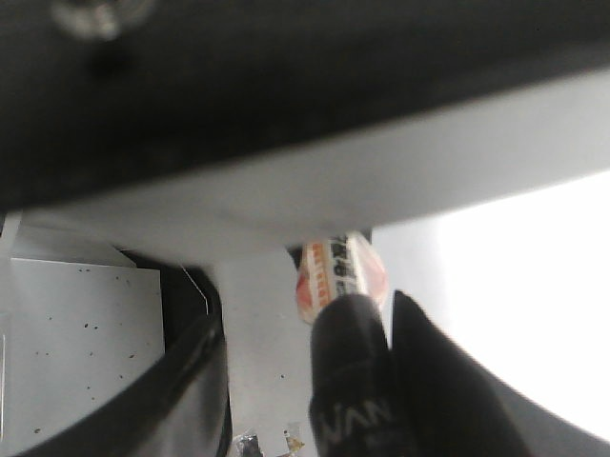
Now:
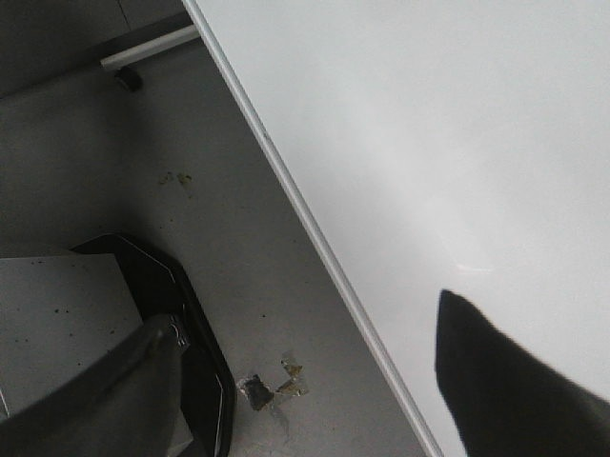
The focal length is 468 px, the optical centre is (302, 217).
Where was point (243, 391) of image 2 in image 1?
[237, 448]
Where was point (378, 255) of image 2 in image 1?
hidden
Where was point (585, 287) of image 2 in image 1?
out of view
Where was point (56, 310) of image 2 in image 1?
[86, 325]
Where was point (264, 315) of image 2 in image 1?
[283, 376]
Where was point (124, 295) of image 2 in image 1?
[155, 318]
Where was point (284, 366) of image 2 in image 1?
[286, 436]
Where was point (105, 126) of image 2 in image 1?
hidden
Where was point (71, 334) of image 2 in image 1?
[90, 353]
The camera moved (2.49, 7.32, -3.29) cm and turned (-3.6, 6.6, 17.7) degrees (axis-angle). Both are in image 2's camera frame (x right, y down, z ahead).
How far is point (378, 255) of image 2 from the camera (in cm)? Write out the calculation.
In image 1: hidden, so can't triangulate
Estimated depth: about 39.7 cm
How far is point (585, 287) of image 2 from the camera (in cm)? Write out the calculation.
In image 1: out of view, so can't triangulate
Estimated depth: about 28.5 cm
